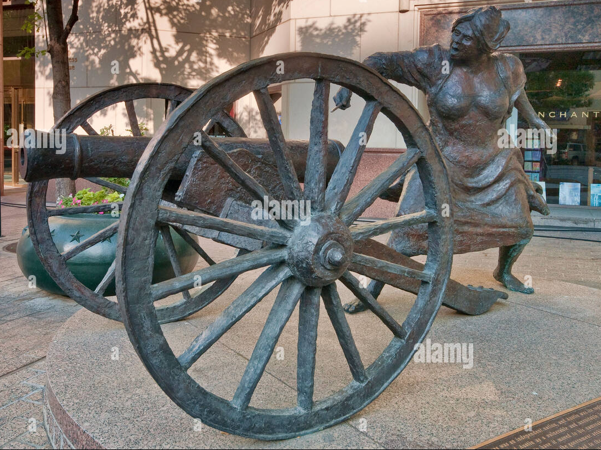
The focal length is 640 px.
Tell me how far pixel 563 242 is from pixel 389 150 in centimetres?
289

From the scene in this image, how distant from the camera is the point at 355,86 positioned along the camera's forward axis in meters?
2.50

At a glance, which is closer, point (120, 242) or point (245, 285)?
point (120, 242)

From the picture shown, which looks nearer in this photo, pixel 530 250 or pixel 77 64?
pixel 530 250

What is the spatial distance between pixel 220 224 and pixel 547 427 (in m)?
1.60

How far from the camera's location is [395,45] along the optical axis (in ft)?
33.1

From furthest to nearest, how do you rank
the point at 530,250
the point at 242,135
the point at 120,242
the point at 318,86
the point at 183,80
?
1. the point at 183,80
2. the point at 530,250
3. the point at 242,135
4. the point at 318,86
5. the point at 120,242

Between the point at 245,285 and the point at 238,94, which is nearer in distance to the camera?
the point at 238,94

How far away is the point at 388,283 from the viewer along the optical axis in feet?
9.88

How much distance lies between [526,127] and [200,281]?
35.9ft

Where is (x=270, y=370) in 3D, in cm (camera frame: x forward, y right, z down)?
(319, -15, 73)

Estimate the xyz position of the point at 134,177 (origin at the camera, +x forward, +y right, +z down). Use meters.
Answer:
(2.02, -0.53, -0.15)

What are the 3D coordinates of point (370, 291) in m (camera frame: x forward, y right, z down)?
(4.39, 0.48, 0.46)

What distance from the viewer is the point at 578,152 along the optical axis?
11.6 m

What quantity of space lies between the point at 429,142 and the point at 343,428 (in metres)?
1.25

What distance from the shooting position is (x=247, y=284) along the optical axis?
4.94 m

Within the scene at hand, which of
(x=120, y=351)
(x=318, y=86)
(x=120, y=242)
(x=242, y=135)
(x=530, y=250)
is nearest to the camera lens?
(x=120, y=242)

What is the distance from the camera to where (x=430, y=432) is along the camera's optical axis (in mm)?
2561

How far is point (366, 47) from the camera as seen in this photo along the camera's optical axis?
10232 mm

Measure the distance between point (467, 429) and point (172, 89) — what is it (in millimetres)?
2527

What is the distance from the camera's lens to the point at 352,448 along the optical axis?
239 centimetres

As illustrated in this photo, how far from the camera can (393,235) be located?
4157mm

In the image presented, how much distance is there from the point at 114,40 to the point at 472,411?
1132 cm
